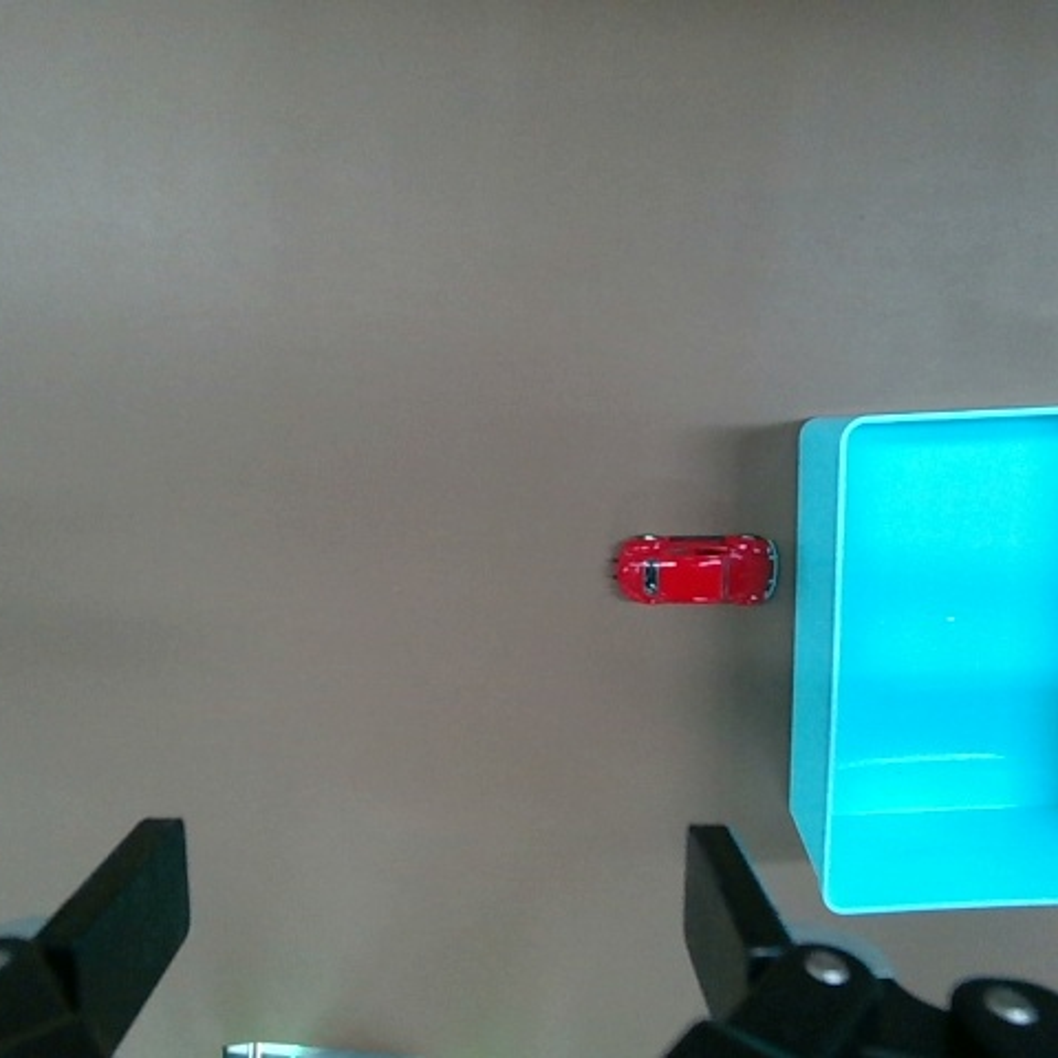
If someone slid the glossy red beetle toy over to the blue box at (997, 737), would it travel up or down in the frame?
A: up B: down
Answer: B
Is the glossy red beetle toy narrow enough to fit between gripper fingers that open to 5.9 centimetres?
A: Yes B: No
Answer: A
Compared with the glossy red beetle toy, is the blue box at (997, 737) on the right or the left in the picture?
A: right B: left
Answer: A
